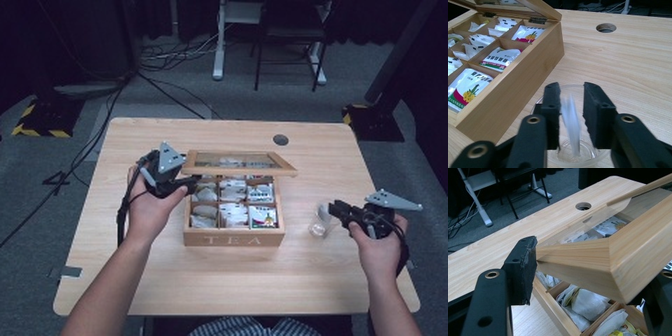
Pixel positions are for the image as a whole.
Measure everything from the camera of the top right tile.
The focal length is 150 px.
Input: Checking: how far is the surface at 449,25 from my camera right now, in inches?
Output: Around 20.5 inches
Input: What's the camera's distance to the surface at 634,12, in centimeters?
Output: Around 181.7 centimeters
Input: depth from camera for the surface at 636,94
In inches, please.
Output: Around 9.5 inches
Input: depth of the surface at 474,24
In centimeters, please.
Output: Around 34.1 centimeters
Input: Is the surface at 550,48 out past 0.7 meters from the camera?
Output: No
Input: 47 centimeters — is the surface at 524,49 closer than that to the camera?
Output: Yes
